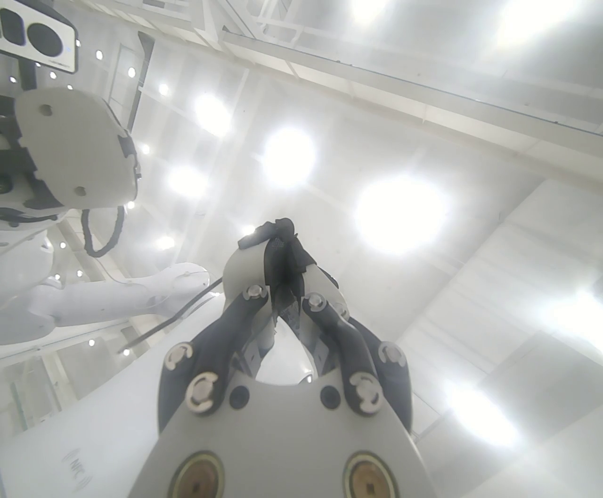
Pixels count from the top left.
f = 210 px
Looking at this photo, what's the depth of the spot at (437, 346)?
a: 4.09 metres
b: 2.01 metres
c: 8.32 metres
d: 16.91 metres
Answer:
a
What's the distance to the spot at (289, 20) from the camera position?
a: 4.13 metres
b: 2.78 metres
c: 6.12 metres
d: 9.08 metres
Answer:
a
Please verify whether the lens is less than 2.4 metres from the spot at (445, 140).
a: Yes
b: No
Answer:
b
